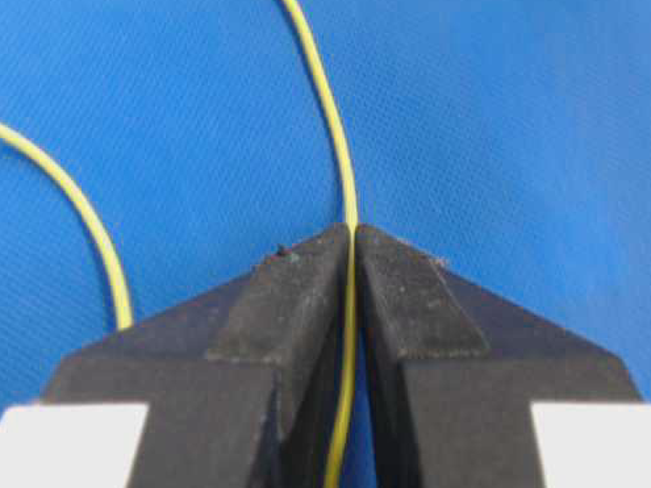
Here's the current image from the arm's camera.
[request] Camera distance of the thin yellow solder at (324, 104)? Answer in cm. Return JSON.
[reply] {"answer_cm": 14.7}
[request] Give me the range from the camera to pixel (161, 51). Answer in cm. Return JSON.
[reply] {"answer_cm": 14.8}
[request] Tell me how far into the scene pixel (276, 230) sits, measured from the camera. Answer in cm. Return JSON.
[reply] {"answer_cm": 14.1}
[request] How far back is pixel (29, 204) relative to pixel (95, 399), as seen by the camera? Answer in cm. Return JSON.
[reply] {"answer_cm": 6.5}
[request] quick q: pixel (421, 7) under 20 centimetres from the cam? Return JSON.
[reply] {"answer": true}
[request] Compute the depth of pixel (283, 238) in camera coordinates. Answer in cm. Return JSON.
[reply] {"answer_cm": 14.1}
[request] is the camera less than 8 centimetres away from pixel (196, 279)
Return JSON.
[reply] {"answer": false}
